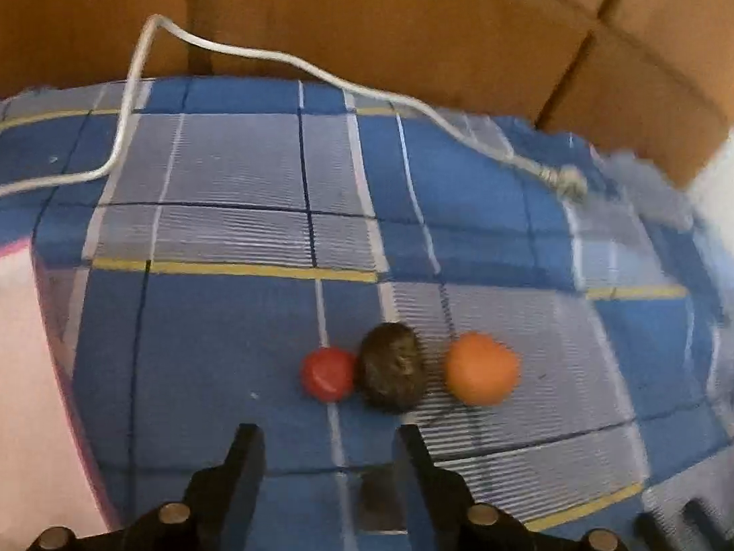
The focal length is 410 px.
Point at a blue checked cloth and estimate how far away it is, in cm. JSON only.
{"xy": [211, 342], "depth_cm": 20.0}
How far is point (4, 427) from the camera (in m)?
0.147
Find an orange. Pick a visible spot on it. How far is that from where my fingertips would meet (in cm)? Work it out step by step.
Where the fingertips would meet: pixel (326, 433), depth: about 13.1 cm
Orange: pixel (481, 367), depth: about 19.2 cm
Ahead = object depth - fingertip depth = 19.2 - 13.1 = 6.1 cm
Right of the fingertips: about 7.6 cm
Down from the fingertips: about -1.4 cm
Total distance = sqrt(ahead^2 + right^2 + down^2) = sqrt(6.1^2 + 7.6^2 + (-1.4)^2) = 9.8 cm
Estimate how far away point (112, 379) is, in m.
0.178
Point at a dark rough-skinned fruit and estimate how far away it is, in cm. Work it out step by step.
Position in the image: (391, 367)
Opposite edges: (392, 322), (392, 413)
Size in the image = 413 - 322 = 91 px
Physical size: about 4.2 cm
Distance from the camera = focal length * physical size / size in the image = 410 * 4.2 / 91 = 18.9 cm
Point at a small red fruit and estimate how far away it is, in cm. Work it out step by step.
Position in the image: (327, 371)
Opposite edges: (325, 402), (329, 347)
Size in the image = sqrt((329 - 325)^2 + (402 - 347)^2) = 55 px
Physical size: about 2.6 cm
Distance from the camera = focal length * physical size / size in the image = 410 * 2.6 / 55 = 19.4 cm
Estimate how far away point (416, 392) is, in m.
0.187
